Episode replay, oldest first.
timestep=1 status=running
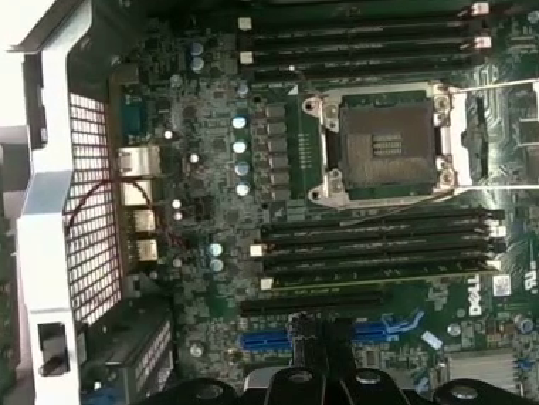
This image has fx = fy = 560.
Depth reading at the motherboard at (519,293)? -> 35.4 centimeters
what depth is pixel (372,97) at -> 34.4 centimeters
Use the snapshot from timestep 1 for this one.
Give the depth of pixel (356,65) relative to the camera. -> 34.3 centimeters
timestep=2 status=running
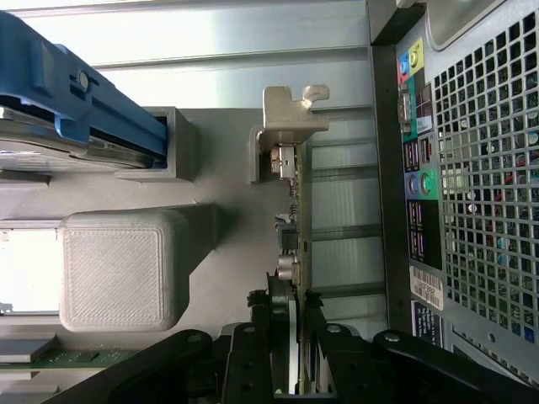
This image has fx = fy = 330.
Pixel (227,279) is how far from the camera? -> 21.8 centimeters
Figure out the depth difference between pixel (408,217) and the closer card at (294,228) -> 5.3 centimeters
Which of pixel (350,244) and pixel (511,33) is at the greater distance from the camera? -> pixel (350,244)
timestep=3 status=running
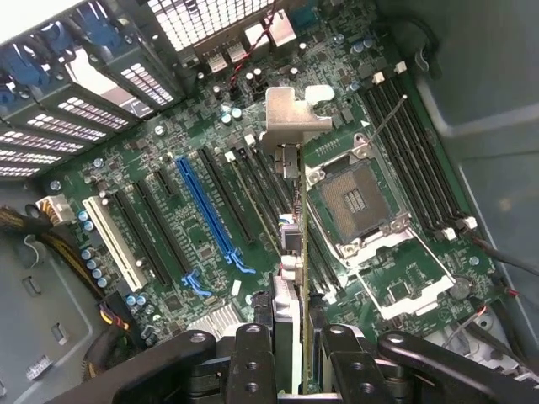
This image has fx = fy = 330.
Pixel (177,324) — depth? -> 29.2 centimeters
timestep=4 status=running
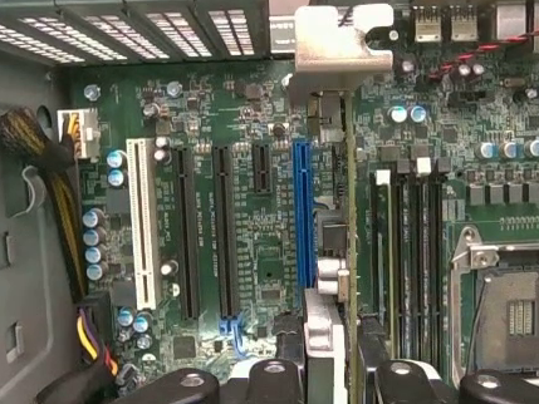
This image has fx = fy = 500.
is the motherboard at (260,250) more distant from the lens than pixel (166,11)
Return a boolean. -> true
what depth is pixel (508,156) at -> 24.5 centimeters
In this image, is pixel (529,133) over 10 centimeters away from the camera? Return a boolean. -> true
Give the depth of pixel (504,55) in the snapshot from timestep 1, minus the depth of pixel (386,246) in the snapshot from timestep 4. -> 8.6 centimeters
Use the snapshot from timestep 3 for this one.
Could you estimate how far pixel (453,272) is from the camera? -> 29.8 centimeters
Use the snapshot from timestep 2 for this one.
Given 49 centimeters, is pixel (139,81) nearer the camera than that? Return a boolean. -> true
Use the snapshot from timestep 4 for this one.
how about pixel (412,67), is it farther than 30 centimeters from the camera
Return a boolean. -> false
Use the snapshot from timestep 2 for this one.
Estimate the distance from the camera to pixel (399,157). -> 20.4 centimeters
